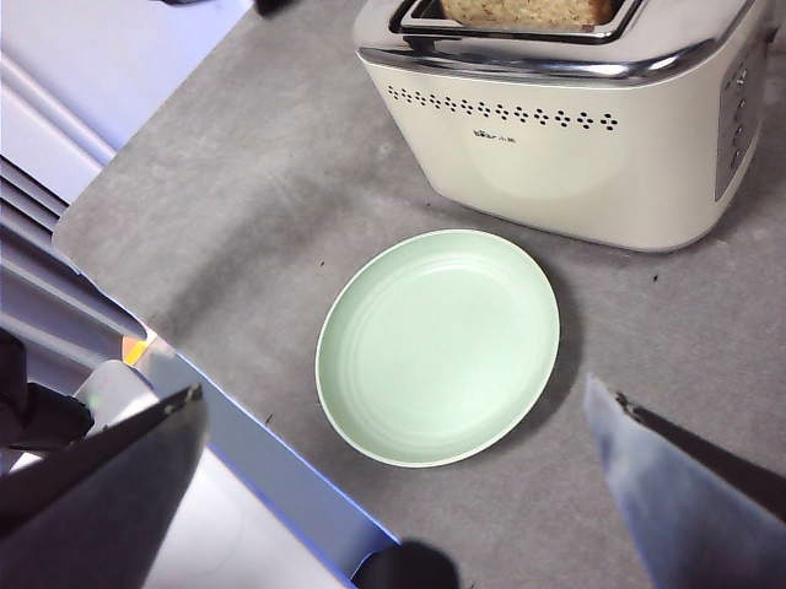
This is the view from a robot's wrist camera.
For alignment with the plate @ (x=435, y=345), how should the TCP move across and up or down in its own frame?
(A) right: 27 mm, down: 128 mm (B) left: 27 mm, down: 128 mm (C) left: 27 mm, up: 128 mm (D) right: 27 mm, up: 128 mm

A

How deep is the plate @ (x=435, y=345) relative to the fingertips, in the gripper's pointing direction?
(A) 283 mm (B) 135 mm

A

